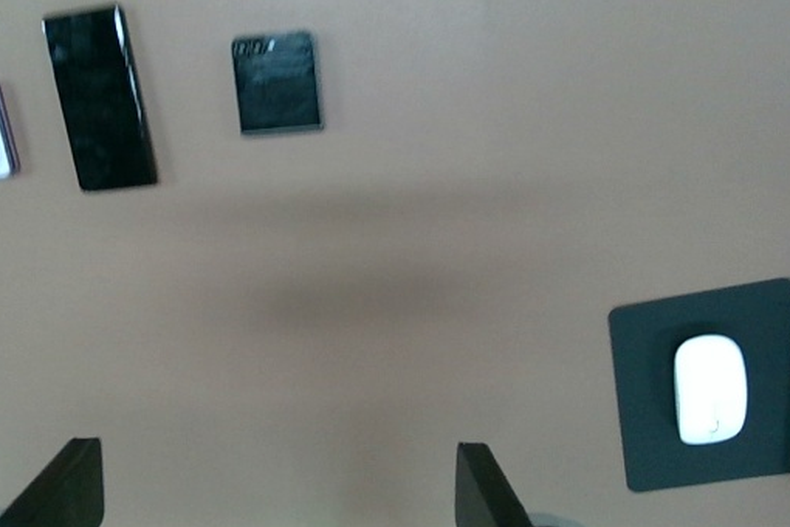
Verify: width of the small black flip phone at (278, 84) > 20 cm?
no
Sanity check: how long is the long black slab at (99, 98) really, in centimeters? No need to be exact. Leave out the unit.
15
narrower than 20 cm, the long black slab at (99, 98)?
yes
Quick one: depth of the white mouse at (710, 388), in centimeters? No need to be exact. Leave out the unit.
53
